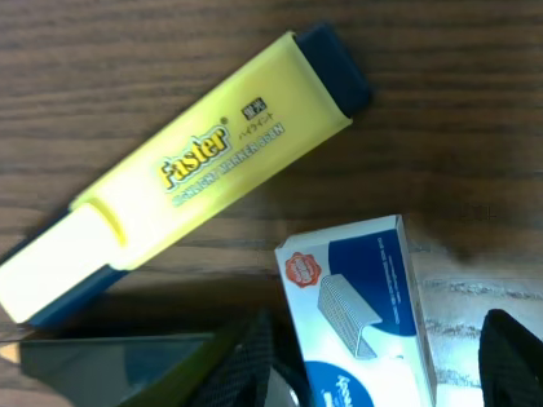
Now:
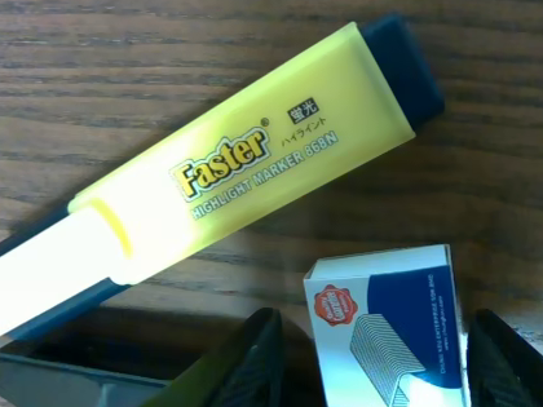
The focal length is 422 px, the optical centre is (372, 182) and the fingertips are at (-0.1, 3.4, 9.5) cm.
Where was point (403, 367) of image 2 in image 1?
[363, 320]
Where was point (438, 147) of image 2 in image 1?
[377, 131]
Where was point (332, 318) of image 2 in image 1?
[301, 281]
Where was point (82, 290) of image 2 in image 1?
[85, 277]
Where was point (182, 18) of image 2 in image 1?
[154, 42]
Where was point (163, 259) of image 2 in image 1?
[153, 245]
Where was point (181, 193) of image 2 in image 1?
[161, 186]
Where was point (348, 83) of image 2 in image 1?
[288, 83]
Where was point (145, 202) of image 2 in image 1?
[132, 196]
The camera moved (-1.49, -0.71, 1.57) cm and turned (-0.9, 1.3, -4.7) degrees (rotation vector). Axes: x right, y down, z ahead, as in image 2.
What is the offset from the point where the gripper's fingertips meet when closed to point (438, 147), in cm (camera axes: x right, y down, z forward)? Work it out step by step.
Match in image 1: (377, 131)
Lens distortion: small
With the camera's turn undone = (377, 131) rotated by (0.9, -1.3, 4.7) degrees = (372, 124)
Parallax in x = 372 - 438 = -66 px
Pixels from centre = 372 - 372 = 0 px
Depth = (focal length * move right - pixels from centre * move ahead) / parallax = (422 * (-1.49) - 0 * 1.57) / (-66) = (-628.78 - 0) / (-66) = -628.78 / (-66) = 9.5 cm
Right of the camera = (x - centre x) * depth / focal length = (438 - 372) * 9.5 / 422 = 1.5 cm
Down from the camera = (y - centre y) * depth / focal length = (147 - 182) * 9.5 / 422 = -0.8 cm
Offset = (right, down, depth) - fingertips = (1.5, -0.8, 9.5) - (-0.1, 3.4, 9.5) = (1.6, -4.2, 0.0) cm
Would the fingertips close on that exact spot? no
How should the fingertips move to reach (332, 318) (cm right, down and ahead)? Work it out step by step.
Match in image 1: (301, 281)
Lens distortion: small
With the camera's turn undone = (301, 281) rotated by (0.9, -1.3, 4.7) degrees = (284, 268)
Parallax in y = 268 - 318 = -50 px
Pixels from centre = 268 - 182 = 86 px
Depth = (focal length * move down - pixels from centre * move ahead) / parallax = (422 * (-0.71) - 86 * 1.57) / (-50) = (-299.62 - 135.02) / (-50) = -434.64 / (-50) = 8.7 cm
Right of the camera = (x - centre x) * depth / focal length = (332 - 372) * 8.7 / 422 = -0.8 cm
Down from the camera = (y - centre y) * depth / focal length = (318 - 182) * 8.7 / 422 = 2.8 cm
Offset = (right, down, depth) - fingertips = (-0.8, 2.8, 8.7) - (-0.1, 3.4, 9.5) = (-0.7, -0.6, -0.8) cm
Would the fingertips close on that exact spot? yes
